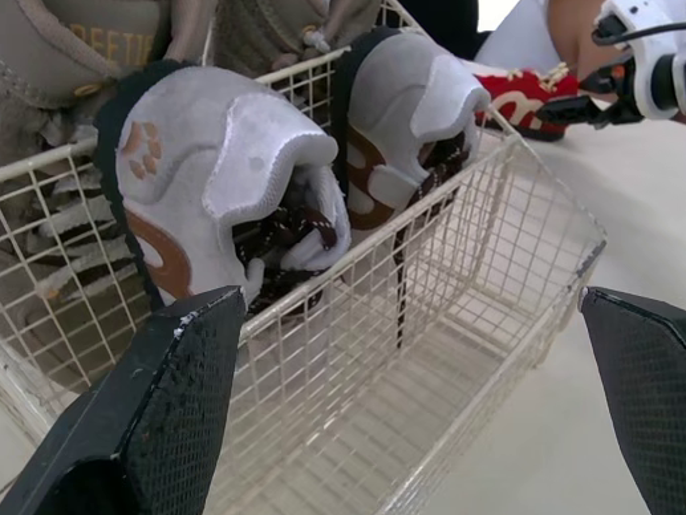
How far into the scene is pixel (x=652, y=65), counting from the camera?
428 millimetres
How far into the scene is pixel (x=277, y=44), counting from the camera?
230 millimetres
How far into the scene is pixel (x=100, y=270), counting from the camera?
214 millimetres
